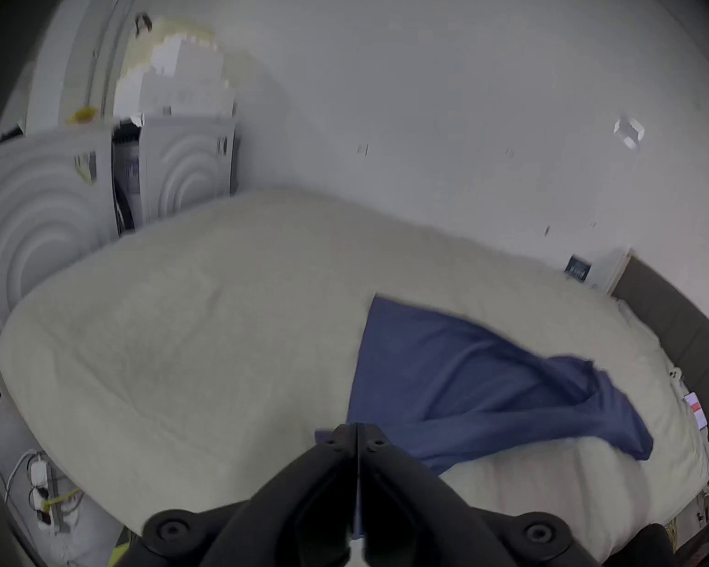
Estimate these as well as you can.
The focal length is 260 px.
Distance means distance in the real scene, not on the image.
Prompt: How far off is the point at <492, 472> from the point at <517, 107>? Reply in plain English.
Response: About 1351 mm.

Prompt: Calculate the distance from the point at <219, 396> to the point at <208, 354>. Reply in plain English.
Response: Close to 66 mm.

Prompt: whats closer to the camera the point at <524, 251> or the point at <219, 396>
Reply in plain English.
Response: the point at <219, 396>

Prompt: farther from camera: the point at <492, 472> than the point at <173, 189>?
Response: No

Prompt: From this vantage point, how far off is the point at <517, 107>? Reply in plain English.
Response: Roughly 867 mm.

